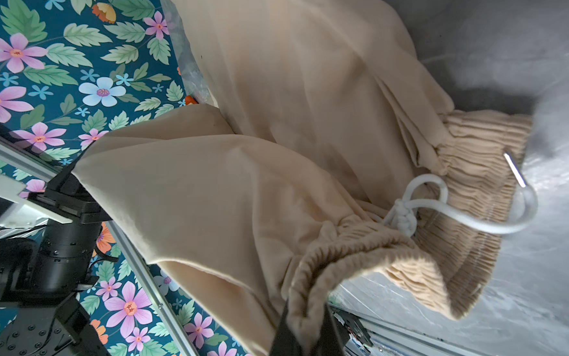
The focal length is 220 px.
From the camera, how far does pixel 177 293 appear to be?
2.598ft

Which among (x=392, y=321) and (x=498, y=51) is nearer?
(x=498, y=51)

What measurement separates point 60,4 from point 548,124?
2.155ft

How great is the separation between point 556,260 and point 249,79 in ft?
1.00

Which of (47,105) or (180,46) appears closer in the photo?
(180,46)

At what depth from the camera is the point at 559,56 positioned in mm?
82

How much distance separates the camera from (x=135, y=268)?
76.7 cm

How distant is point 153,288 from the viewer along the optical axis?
2.480 ft

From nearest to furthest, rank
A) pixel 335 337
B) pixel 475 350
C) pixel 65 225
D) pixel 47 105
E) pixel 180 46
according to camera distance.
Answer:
pixel 335 337 < pixel 475 350 < pixel 65 225 < pixel 180 46 < pixel 47 105

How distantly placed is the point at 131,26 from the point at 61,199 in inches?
14.69

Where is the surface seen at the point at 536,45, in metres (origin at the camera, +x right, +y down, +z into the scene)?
(0.114, -0.056, 0.086)

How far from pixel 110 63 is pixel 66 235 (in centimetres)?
39.0

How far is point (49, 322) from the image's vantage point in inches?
12.76

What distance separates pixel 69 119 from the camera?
0.58m

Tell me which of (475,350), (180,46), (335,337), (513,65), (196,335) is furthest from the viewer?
(196,335)

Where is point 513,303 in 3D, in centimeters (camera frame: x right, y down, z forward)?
(18.3, 9.5, 15.7)

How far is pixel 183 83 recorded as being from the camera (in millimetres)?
635

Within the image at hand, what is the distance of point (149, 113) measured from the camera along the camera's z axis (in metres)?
0.71

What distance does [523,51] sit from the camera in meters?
0.09

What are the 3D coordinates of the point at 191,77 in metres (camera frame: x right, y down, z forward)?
(-0.222, -0.229, 0.548)

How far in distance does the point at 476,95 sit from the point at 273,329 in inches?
7.81

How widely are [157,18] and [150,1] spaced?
3.4 cm
